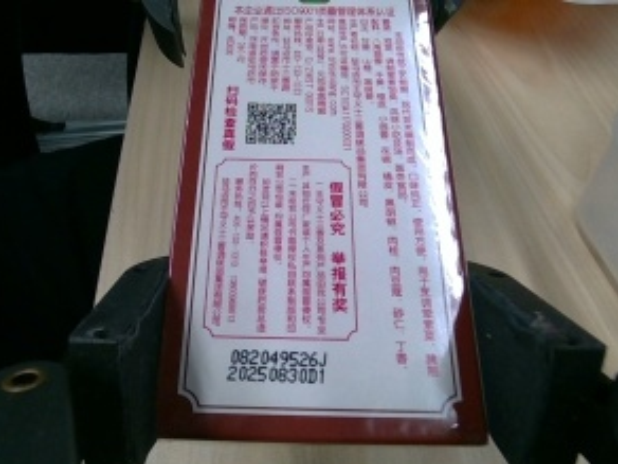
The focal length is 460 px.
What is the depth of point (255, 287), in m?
0.08
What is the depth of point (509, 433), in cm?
7.2
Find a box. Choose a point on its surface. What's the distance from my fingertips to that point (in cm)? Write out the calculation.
Where the fingertips would meet: pixel (302, 281), depth: about 11.2 cm
Box: pixel (320, 342), depth: about 7.7 cm
Ahead = object depth - fingertip depth = 7.7 - 11.2 = -3.5 cm
Right of the fingertips: about 0.0 cm
Down from the fingertips: about 0.8 cm
Distance = sqrt(ahead^2 + right^2 + down^2) = sqrt((-3.5)^2 + 0.0^2 + 0.8^2) = 3.6 cm
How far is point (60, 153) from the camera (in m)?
0.35
